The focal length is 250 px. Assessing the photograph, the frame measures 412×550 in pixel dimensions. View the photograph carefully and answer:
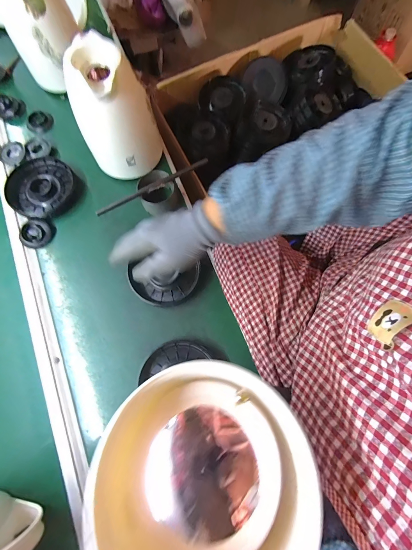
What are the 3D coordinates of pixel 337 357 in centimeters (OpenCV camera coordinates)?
(12.8, 8.0, 24.3)

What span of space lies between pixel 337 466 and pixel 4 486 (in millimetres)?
494

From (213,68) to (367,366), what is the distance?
0.870 meters

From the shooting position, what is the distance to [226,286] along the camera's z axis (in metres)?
0.457

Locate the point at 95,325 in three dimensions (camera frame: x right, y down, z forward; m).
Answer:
(-0.209, 0.096, 0.472)

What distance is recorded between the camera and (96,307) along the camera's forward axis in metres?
0.482

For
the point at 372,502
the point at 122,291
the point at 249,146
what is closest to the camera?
the point at 372,502

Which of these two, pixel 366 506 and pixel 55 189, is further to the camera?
pixel 55 189

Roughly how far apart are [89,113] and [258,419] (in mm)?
501

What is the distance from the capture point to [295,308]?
39.4 centimetres

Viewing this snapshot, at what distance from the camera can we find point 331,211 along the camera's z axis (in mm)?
263

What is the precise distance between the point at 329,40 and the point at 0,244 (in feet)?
3.859

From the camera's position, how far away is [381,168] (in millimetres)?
236

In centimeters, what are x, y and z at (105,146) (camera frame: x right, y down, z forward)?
(-18.9, -24.1, 46.9)

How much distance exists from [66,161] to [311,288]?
580 mm

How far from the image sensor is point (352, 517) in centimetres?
18.4

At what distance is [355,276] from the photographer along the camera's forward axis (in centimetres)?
31.7

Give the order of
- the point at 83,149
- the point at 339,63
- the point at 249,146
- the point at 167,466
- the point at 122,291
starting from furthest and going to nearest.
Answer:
1. the point at 339,63
2. the point at 249,146
3. the point at 83,149
4. the point at 122,291
5. the point at 167,466

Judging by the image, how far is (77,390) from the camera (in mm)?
437

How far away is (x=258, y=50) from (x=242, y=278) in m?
0.768

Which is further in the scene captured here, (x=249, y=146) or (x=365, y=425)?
(x=249, y=146)

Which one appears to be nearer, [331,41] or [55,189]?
[55,189]

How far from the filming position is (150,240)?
316 mm
